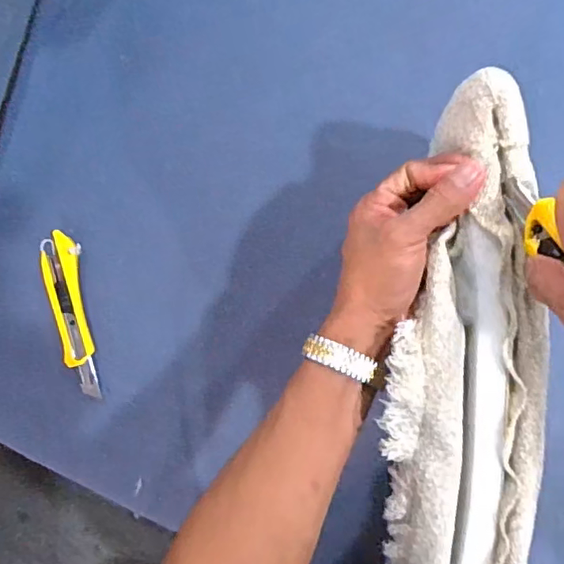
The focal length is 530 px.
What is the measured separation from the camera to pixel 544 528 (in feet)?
1.846

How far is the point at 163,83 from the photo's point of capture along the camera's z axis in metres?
0.545

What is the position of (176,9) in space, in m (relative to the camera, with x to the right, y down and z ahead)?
(-0.108, -0.268, 0.546)

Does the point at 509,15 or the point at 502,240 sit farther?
the point at 509,15

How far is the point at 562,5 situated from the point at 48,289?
0.554 meters

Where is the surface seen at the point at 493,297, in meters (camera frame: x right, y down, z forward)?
(0.123, 0.011, 0.345)

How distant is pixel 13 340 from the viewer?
537 mm

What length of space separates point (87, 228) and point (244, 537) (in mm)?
354

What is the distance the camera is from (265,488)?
1.050 ft

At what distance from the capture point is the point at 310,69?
1.795 ft

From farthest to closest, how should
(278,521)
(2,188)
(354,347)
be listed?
(2,188), (354,347), (278,521)

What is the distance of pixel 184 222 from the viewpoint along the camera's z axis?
1.768 feet

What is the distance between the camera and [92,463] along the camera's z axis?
54.9 cm

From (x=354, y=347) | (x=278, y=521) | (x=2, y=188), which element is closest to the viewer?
(x=278, y=521)

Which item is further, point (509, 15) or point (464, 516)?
point (509, 15)

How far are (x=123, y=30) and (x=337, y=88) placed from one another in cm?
22.1

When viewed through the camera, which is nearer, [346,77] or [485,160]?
[485,160]

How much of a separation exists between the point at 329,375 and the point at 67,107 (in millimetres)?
387

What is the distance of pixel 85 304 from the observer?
534 mm

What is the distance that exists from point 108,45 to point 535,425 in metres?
0.500

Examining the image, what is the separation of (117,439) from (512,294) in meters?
0.409

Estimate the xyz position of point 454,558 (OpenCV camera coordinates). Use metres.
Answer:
(0.108, 0.177, 0.347)

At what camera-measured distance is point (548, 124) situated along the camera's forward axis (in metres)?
0.568
